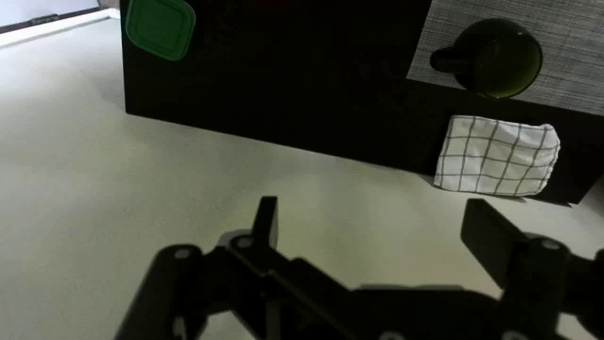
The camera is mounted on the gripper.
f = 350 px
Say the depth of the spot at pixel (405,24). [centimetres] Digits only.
53.5
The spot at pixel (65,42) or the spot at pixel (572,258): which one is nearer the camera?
spot at pixel (572,258)
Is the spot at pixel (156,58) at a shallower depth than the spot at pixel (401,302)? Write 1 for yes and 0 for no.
0
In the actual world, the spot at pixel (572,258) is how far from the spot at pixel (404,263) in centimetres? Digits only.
35.1
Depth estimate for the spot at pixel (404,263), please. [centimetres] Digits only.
45.1
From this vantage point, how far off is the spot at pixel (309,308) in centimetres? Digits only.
8.1
